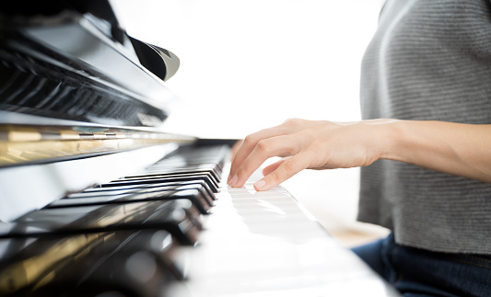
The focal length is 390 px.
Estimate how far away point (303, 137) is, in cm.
25.1
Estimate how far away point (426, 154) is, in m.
0.26
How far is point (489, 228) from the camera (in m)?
0.29
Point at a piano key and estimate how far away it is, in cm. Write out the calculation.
Pixel: (139, 198)
Edges: (47, 207), (205, 196)
Span in pixels = √((205 - 47)² + (207 - 196)²) = 158 px
True span ≈ 8.5 cm
Depth = focal length · true span / span in pixels = 390 · 8.5 / 158 = 21.0 cm
